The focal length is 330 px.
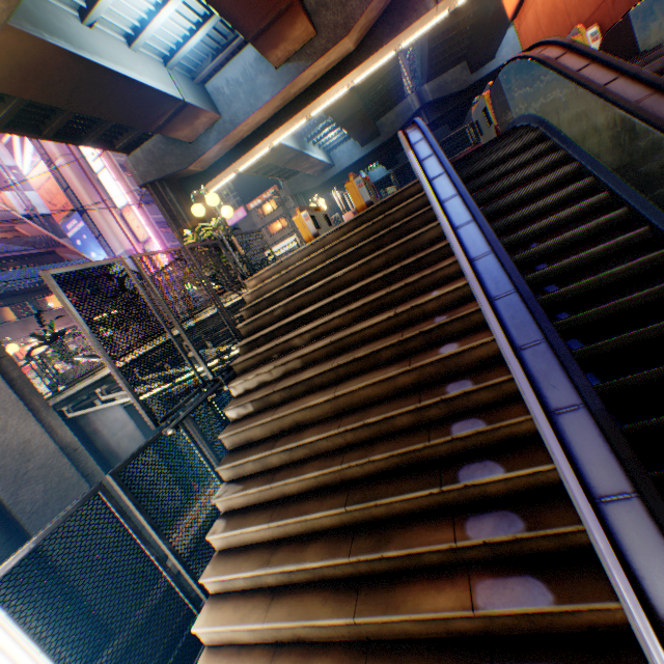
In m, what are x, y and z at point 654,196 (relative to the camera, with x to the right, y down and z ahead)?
(3.33, -1.40, 3.43)

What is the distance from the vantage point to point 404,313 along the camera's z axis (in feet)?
14.3

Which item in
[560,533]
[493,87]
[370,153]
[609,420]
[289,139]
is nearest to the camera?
[609,420]

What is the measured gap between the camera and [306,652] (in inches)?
121

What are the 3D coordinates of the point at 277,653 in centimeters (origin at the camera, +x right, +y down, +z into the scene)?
(-53, 310, 320)

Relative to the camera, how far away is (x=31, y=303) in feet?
74.0

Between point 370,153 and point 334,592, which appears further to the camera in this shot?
point 370,153

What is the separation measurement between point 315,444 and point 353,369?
106 cm

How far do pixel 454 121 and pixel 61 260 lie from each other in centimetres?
5127

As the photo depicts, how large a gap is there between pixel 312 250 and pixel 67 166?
33942 mm

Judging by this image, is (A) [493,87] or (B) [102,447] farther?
(B) [102,447]

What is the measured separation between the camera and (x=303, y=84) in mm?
15023

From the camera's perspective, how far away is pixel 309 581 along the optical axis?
3.40 metres

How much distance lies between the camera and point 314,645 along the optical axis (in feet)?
10.1

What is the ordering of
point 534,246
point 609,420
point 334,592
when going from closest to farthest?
point 609,420 < point 334,592 < point 534,246

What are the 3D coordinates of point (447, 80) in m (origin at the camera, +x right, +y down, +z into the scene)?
(10.65, -23.16, 30.56)

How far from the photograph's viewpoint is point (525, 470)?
9.02 ft

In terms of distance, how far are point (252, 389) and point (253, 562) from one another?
2.41 meters

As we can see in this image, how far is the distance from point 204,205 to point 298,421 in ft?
61.1

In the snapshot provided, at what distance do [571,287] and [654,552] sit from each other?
112 inches

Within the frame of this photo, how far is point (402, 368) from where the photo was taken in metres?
3.84

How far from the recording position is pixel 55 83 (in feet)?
31.6

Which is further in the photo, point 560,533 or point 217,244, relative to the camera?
point 217,244
